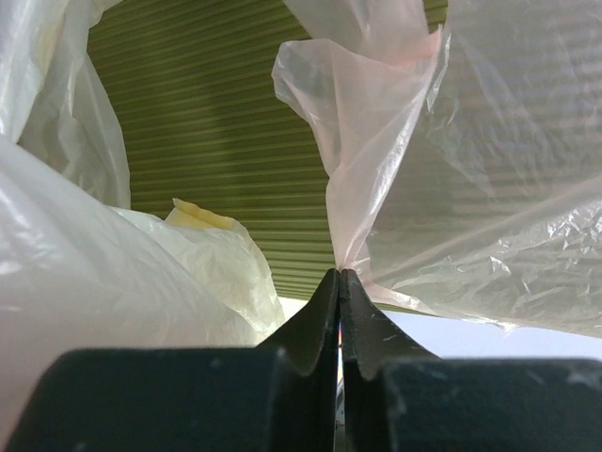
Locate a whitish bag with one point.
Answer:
(21, 283)

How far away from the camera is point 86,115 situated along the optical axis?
0.590ft

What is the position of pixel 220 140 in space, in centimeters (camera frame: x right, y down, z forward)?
(-3.6, -3.9, 19.0)

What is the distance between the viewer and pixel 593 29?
11.9 centimetres

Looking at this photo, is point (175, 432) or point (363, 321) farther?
point (363, 321)

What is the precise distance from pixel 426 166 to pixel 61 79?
0.488ft

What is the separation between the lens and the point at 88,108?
180 millimetres

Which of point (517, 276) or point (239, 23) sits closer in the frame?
point (517, 276)

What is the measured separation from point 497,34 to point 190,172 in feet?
0.467

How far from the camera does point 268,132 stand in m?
0.180

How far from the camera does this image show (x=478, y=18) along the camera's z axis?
0.133 m

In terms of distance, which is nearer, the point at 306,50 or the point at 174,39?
the point at 306,50

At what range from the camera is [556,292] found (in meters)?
0.135

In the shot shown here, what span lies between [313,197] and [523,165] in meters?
0.082

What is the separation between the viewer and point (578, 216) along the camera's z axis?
0.418 feet

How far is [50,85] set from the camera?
0.171m

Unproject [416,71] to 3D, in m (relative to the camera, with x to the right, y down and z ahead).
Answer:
(0.043, -0.057, 0.146)
